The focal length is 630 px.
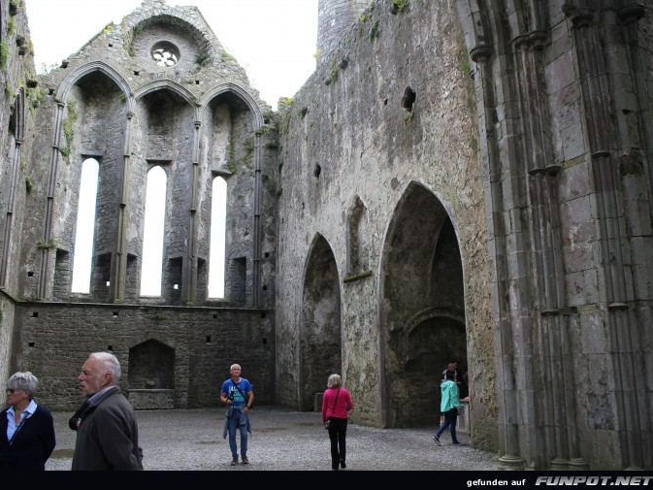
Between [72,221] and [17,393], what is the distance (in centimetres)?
1494

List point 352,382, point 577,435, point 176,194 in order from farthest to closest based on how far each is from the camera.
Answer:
point 176,194 > point 352,382 > point 577,435

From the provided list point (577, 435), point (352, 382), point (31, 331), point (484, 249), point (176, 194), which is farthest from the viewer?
point (176, 194)

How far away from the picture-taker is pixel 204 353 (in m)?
17.0

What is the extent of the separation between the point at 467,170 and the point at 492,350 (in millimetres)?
2664

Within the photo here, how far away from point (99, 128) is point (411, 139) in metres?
11.4

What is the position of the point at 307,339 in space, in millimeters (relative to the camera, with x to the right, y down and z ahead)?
(-484, 2352, 15630)

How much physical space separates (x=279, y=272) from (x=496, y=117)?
11258 mm

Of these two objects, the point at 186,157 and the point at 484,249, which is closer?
the point at 484,249

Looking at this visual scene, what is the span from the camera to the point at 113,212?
58.8 ft

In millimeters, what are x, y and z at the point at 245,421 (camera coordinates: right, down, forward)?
(-961, 2109, 7473)

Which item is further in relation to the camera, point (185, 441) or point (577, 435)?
point (185, 441)

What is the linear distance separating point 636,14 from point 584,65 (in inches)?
29.8

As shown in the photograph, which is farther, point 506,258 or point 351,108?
point 351,108

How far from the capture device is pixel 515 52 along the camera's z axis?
23.8 feet

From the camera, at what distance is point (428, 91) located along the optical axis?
1050 centimetres

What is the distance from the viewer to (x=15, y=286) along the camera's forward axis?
50.5 feet

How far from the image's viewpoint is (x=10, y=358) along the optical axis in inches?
593

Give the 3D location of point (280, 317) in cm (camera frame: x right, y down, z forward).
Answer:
(-126, 201, 1731)

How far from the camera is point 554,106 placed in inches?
267

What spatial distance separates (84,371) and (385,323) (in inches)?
333

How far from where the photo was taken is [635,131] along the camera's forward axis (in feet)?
20.4

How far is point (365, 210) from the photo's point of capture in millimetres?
12517
